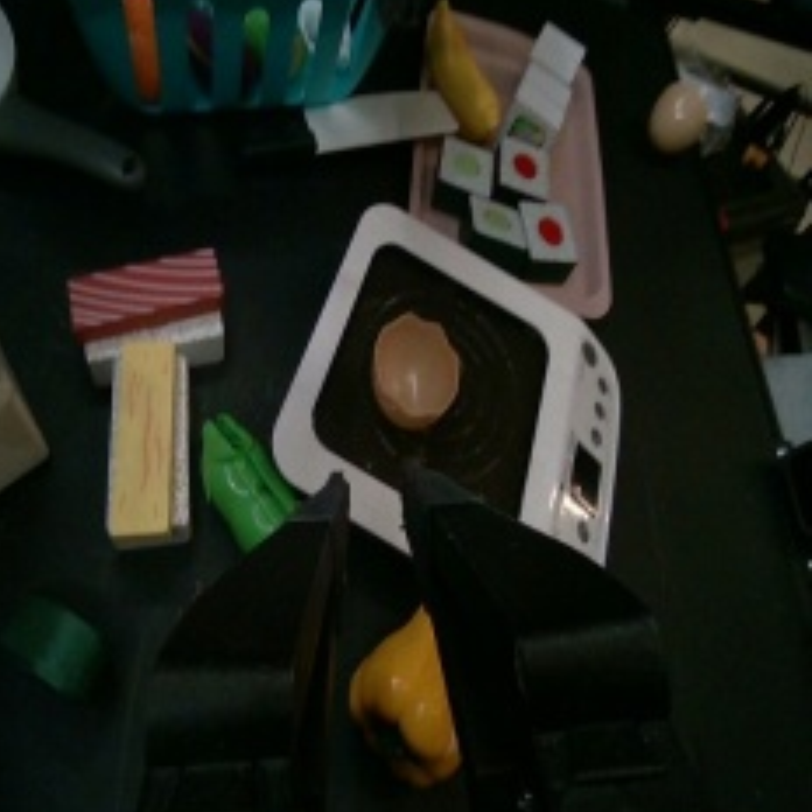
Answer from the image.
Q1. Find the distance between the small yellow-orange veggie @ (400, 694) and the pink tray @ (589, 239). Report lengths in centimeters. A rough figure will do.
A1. 29

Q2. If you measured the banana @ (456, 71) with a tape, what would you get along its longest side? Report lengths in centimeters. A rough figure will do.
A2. 9

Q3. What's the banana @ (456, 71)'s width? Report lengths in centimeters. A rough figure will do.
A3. 3

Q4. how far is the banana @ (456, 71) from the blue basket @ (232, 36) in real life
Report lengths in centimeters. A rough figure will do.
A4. 17

